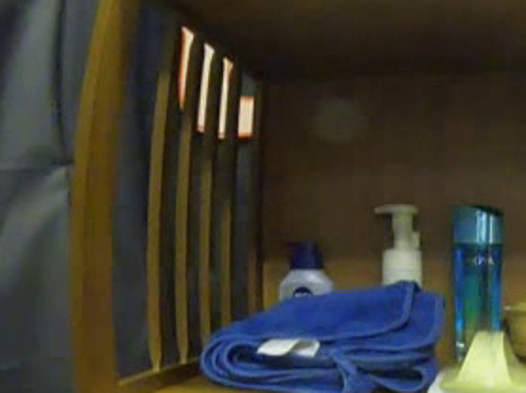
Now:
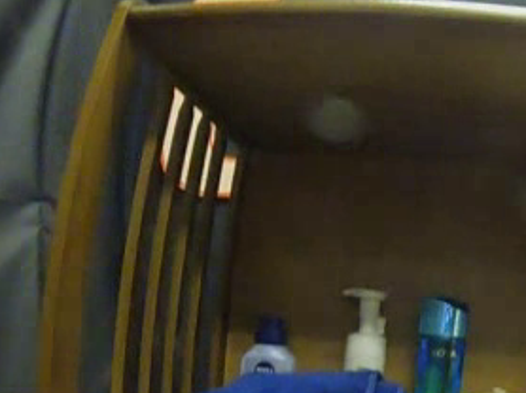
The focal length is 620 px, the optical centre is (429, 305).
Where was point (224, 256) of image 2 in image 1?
[251, 189]
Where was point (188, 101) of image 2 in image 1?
[197, 39]
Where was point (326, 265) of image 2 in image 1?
[354, 186]
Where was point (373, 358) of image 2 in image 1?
[410, 270]
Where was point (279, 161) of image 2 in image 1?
[296, 91]
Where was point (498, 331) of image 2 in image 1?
out of view
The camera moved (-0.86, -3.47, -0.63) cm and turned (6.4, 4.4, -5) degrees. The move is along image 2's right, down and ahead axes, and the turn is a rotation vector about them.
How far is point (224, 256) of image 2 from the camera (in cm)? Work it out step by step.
Same point in image 1: (251, 189)
Lens distortion: too large to triangulate
Depth by eye ≈ 72.9 cm
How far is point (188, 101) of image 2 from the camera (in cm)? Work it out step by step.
Same point in image 1: (197, 39)
Lens distortion: too large to triangulate
Depth by eye ≈ 56.7 cm
